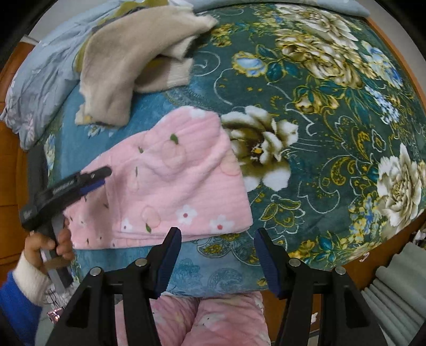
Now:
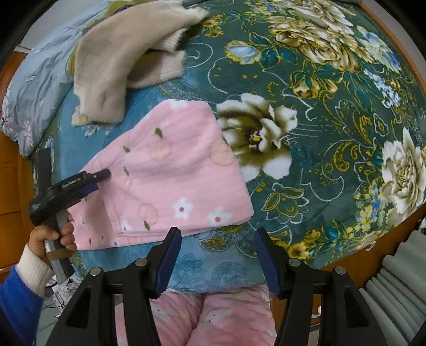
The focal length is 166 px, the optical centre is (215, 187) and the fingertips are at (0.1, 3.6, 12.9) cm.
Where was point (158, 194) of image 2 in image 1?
[162, 198]
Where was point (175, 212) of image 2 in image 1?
[179, 217]
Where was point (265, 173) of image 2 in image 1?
[264, 185]
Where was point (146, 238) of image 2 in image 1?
[146, 241]
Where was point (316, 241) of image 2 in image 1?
[310, 250]
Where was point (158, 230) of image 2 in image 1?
[159, 234]
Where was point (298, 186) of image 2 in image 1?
[295, 198]
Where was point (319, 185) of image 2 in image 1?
[315, 198]
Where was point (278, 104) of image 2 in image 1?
[280, 118]
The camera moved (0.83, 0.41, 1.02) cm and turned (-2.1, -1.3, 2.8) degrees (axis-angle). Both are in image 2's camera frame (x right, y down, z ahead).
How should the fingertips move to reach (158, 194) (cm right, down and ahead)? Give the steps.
In image 1: (162, 198)
Lens distortion: small
Without the rotation = (162, 198) rotated by (2.1, 1.3, -2.8) degrees = (167, 194)
Disparity in x = 167 − 158 = 9 px, too small to triangulate
Depth ≈ 27.1 cm
Right of the camera ≈ -9.9 cm
Down from the camera ≈ 1.2 cm
Offset = (right, down, depth) − fingertips = (-9.9, 1.2, 27.1) − (0.1, 3.6, 12.9) = (-10.0, -2.4, 14.2) cm
Is that point where the fingertips would close? no
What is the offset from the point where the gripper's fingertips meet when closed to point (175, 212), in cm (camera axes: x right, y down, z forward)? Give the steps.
In image 1: (179, 217)
Lens distortion: small
Without the rotation = (179, 217) rotated by (2.1, 1.3, -2.8) degrees = (184, 212)
Disparity in x = 184 − 175 = 9 px, too small to triangulate
Depth ≈ 26.9 cm
Right of the camera ≈ -6.7 cm
Down from the camera ≈ 4.2 cm
Offset = (right, down, depth) − fingertips = (-6.7, 4.2, 26.9) − (0.1, 3.6, 12.9) = (-6.8, 0.6, 14.0) cm
Is that point where the fingertips would close? no
